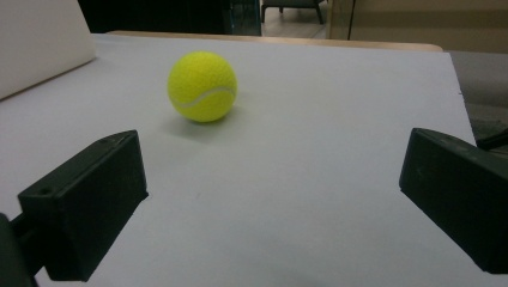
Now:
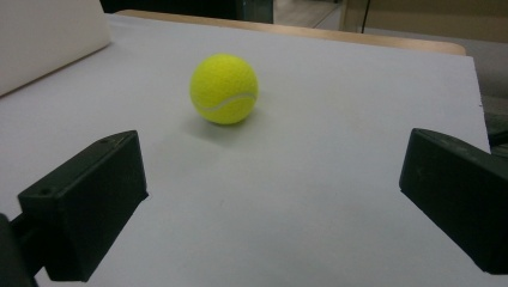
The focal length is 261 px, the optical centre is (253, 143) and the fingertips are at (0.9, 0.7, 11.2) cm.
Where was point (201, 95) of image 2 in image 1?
[178, 90]
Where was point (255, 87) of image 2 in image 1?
[233, 82]
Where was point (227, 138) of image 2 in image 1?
[206, 134]
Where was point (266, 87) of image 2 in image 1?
[249, 88]
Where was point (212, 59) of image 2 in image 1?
[188, 55]
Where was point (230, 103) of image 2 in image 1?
[207, 97]
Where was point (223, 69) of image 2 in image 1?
[199, 64]
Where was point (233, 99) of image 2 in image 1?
[210, 93]
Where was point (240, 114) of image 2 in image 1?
[218, 109]
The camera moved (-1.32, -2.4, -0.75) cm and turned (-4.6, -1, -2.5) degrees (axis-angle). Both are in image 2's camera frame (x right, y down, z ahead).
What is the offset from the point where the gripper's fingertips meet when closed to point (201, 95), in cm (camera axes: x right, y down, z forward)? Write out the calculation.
In image 1: (178, 90)
Lens distortion: small
Corrected for the turn = (178, 90) rotated by (4.6, 1, 2.5) degrees = (184, 65)
Shift in y = 65 - 95 = -30 px
Pixels from centre = 65 - 143 = -78 px
Depth = (focal length * move down - pixels from centre * move ahead) / shift = (261 * (-2.4) - (-78) * (-0.75)) / (-30) = (-626.4 - 58.5) / (-30) = -684.9 / (-30) = 22.8 cm
Right of the camera = (x - centre x) * depth / focal length = (201 - 253) * 22.8 / 261 = -4.5 cm
Down from the camera = (y - centre y) * depth / focal length = (95 - 143) * 22.8 / 261 = -4.2 cm
Offset = (right, down, depth) - fingertips = (-4.5, -4.2, 22.8) - (0.9, 0.7, 11.2) = (-5.4, -4.9, 11.6) cm
Between the fingers? no
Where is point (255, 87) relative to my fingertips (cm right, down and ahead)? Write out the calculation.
In image 1: (233, 82)
Lens distortion: small
Corrected for the turn = (233, 82) rotated by (4.6, 1, 2.5) degrees = (240, 59)
Shift in y = 59 - 87 = -28 px
Pixels from centre = 59 - 143 = -84 px
Depth = (focal length * move down - pixels from centre * move ahead) / shift = (261 * (-2.4) - (-84) * (-0.75)) / (-28) = (-626.4 - 63) / (-28) = -689.4 / (-28) = 24.6 cm
Right of the camera = (x - centre x) * depth / focal length = (255 - 253) * 24.6 / 261 = 0.2 cm
Down from the camera = (y - centre y) * depth / focal length = (87 - 143) * 24.6 / 261 = -5.3 cm
Offset = (right, down, depth) - fingertips = (0.2, -5.3, 24.6) - (0.9, 0.7, 11.2) = (-0.7, -6.0, 13.4) cm
Between the fingers? no
